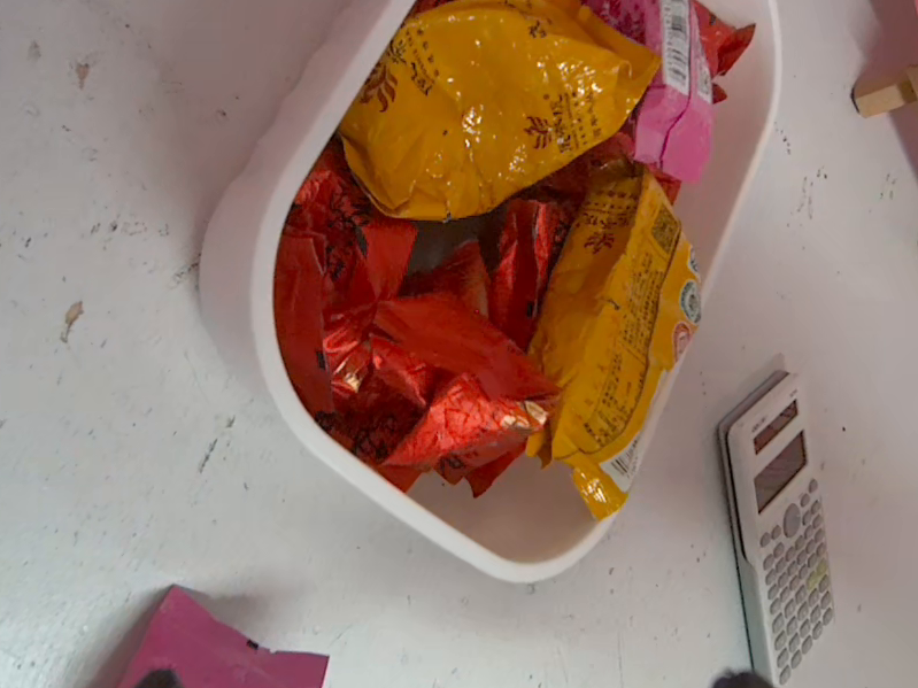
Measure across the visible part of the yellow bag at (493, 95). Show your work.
Actual size ≈ 5.7 cm
Endpoints: (441, 6), (542, 177)
Apparent size = √((542 − 441)² + (177 − 6)²) = 199 px
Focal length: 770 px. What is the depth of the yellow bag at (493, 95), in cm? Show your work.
Depth = focal length × actual size / apparent size = 770 × 5.7 / 199 = 22.1 cm
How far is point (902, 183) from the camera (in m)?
0.56
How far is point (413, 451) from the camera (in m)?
0.20
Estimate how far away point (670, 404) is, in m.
0.39
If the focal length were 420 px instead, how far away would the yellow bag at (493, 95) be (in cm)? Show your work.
Depth = focal length × actual size / apparent size = 420 × 5.7 / 199 = 12.0 cm
